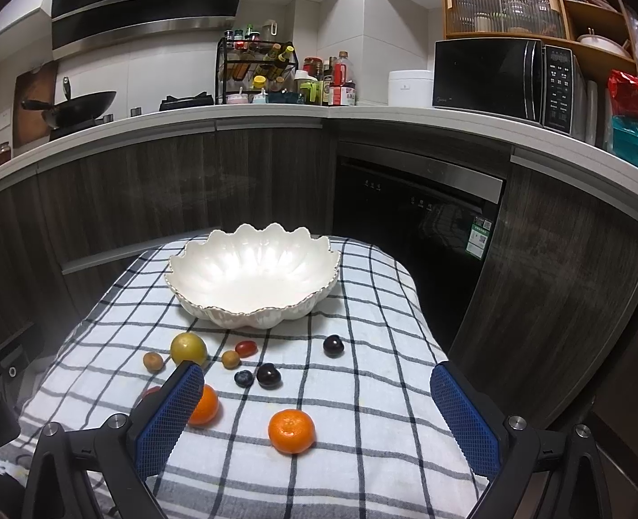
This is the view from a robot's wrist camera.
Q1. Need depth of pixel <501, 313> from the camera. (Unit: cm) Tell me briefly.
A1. That's 48.2 cm.

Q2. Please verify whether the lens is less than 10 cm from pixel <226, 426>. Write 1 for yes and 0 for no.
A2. 0

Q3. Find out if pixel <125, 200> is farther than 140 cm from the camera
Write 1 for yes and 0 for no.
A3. 0

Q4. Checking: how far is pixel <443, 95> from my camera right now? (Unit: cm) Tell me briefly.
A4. 67.0 cm, roughly.

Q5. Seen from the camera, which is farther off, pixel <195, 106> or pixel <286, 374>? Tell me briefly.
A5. Pixel <195, 106> lies farther out.

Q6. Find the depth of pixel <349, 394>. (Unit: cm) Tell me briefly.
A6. Pixel <349, 394> sits about 28.6 cm away.

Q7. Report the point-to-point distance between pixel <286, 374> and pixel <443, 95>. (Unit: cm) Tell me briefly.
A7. 83.9 cm

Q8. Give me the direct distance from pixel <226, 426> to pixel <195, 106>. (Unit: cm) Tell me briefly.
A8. It's about 98.2 cm.

